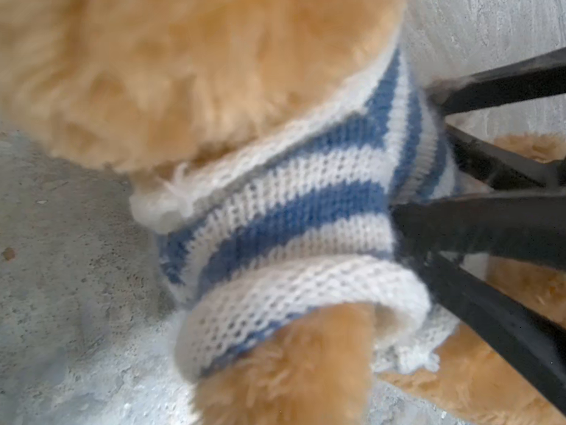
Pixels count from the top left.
measured depth of point (532,92) (mm) = 134
point (60,235) distance from point (94,286) (mm) = 21
point (111,305) depth value (mm) = 153
sensor-to-point (80,333) distance (mm) = 146
farther one between point (60,235) and point (437,27) = point (437,27)
Euclidean point (437,27)–point (532,92) (mm) = 191
Distance (point (111,305), point (392,133)) (mm) = 115
